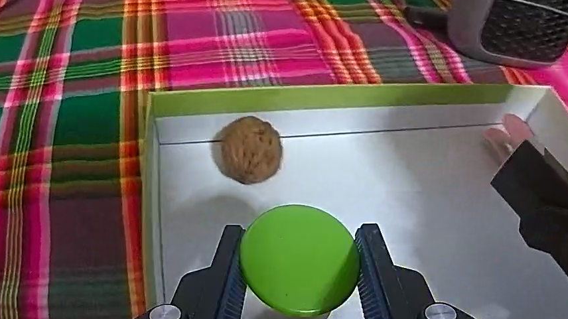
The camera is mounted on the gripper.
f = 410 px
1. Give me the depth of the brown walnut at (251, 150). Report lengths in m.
0.174 metres.
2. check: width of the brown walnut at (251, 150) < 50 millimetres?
Yes.
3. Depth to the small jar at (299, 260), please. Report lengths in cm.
10.3 centimetres.
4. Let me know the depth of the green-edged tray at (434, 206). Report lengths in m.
0.197 metres.
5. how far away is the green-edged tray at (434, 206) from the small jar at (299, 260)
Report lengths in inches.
4.6 inches.
